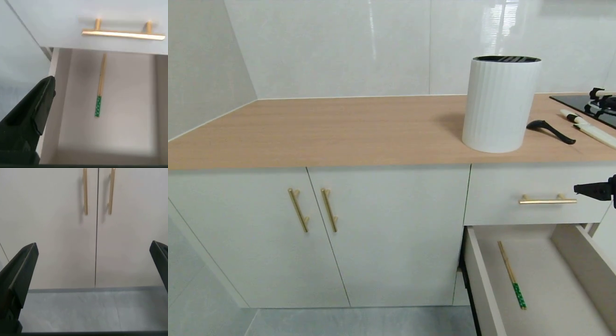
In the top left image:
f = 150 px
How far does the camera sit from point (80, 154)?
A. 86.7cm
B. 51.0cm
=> B
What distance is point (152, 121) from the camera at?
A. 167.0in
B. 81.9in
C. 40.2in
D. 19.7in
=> D
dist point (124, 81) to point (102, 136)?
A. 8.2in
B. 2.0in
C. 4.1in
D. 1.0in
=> A
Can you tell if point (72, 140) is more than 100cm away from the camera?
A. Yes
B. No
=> B
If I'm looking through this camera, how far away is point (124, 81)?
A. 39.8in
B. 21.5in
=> B
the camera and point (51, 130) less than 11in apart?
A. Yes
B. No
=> B
